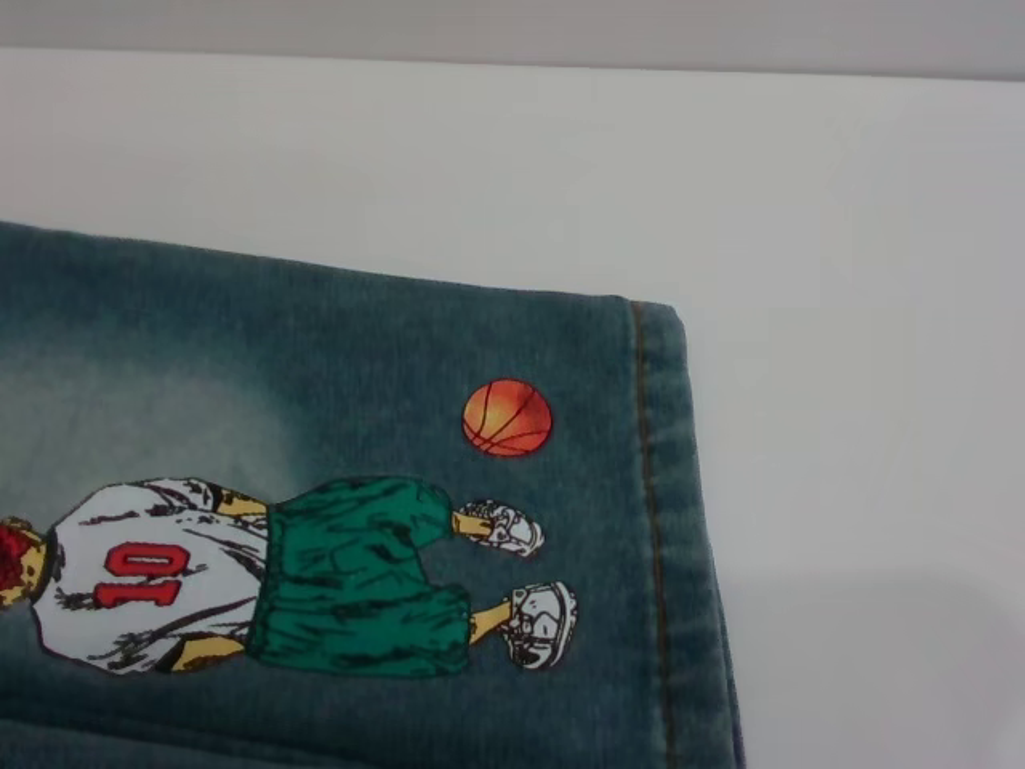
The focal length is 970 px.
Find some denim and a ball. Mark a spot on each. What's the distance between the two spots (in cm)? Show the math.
Denim: pixel (265, 377), depth ~ 29.5 cm
Ball: pixel (506, 417), depth ~ 29.3 cm
Offset across the image ~ 7.4 cm
Depth offset = 29.5 - 29.3 = 0.2 cm
Total distance = sqrt(offset across the image**2 + depth offset**2) = sqrt(7.4**2 + 0.2**2) = 7.4 cm
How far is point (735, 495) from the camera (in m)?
0.286
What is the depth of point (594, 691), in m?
0.245
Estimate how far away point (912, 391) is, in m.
0.312
